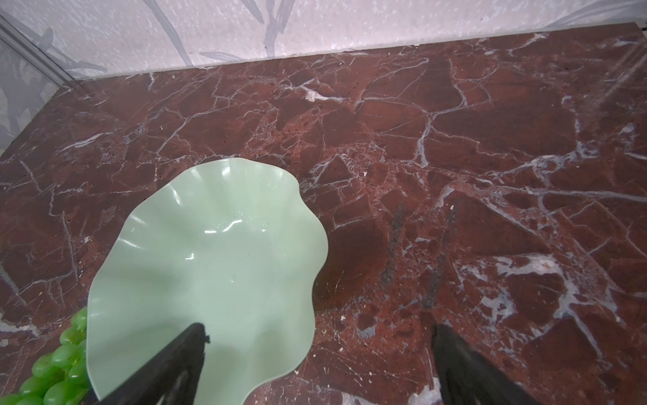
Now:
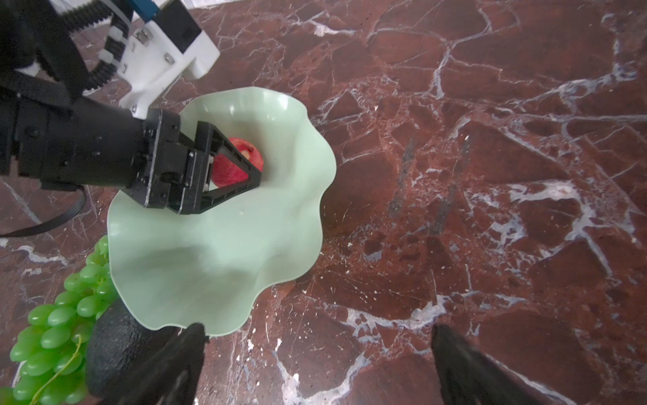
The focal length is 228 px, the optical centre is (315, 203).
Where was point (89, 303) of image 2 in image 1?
[59, 392]
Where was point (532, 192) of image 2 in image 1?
[517, 265]
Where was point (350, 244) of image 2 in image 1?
[343, 318]
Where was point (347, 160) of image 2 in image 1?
[339, 226]
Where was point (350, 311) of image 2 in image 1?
[344, 396]
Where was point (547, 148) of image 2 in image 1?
[527, 221]
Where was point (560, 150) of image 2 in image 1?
[539, 223]
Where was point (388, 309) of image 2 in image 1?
[384, 394]
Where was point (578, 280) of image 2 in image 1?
[570, 362]
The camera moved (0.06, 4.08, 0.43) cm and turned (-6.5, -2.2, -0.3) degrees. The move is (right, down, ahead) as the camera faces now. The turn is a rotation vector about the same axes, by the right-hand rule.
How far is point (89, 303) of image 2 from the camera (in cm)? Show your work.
Same point in image 1: (59, 392)
Lens distortion: small, but non-square pixels can throw off triangulation
Depth ~ 22.7 cm
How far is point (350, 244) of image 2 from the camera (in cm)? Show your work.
Same point in image 1: (343, 318)
Lens distortion: small, but non-square pixels can throw off triangulation
Depth ~ 22.7 cm
